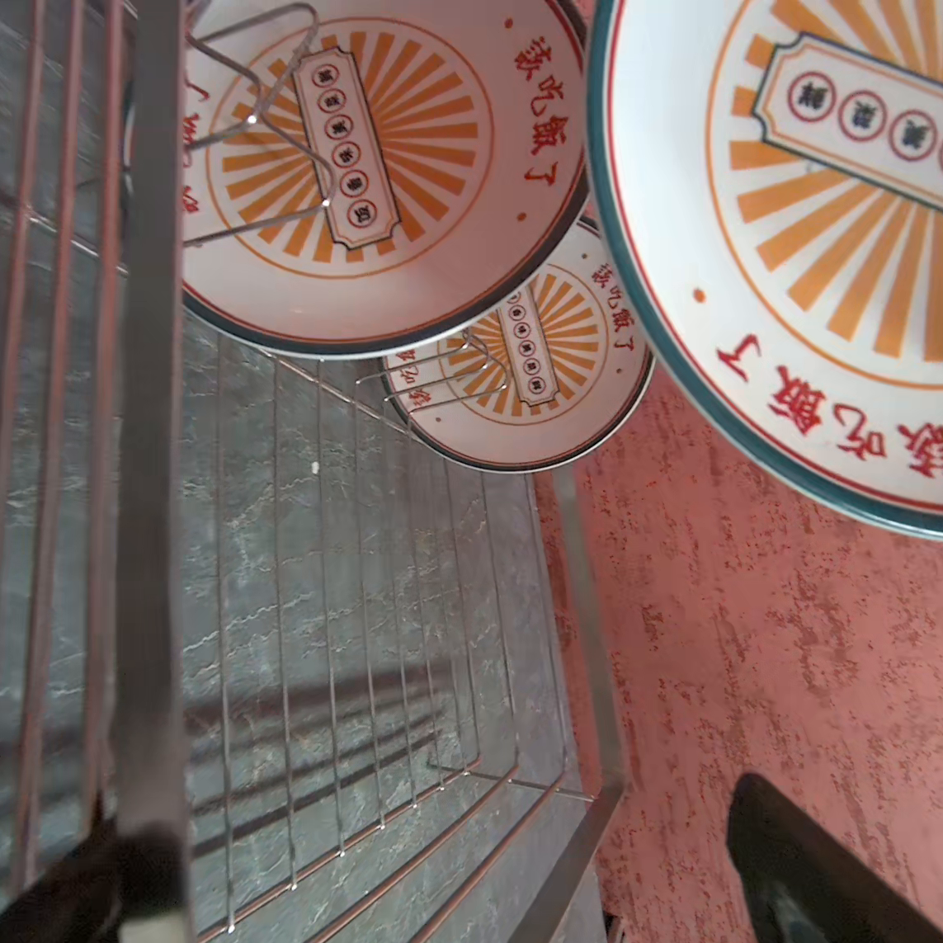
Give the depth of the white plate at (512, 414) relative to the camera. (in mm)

358

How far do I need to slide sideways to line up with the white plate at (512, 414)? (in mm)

right by 38

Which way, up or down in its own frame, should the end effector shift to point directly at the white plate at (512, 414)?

down

